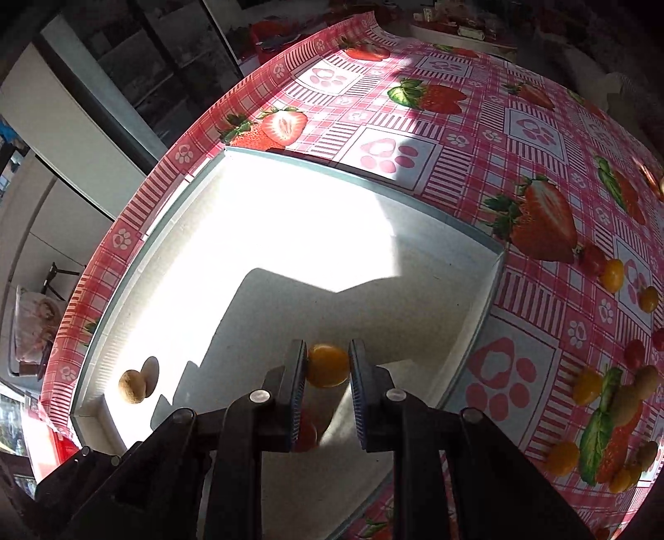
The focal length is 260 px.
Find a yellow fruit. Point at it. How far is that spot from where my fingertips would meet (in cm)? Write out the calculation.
Where the fingertips would meet: pixel (327, 354), depth ≈ 12.9 cm
Yellow fruit: pixel (328, 366), depth ≈ 11.0 cm
Ahead = object depth - fingertip depth = 11.0 - 12.9 = -1.9 cm
Right of the fingertips ≈ 0.0 cm
Down from the fingertips ≈ 0.0 cm
Total distance = √(ahead² + right² + down²) = √((-1.9)² + 0.0² + 0.0²) = 1.9 cm
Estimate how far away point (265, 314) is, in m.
0.146
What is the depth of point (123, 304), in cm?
15.5
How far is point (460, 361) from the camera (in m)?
0.088
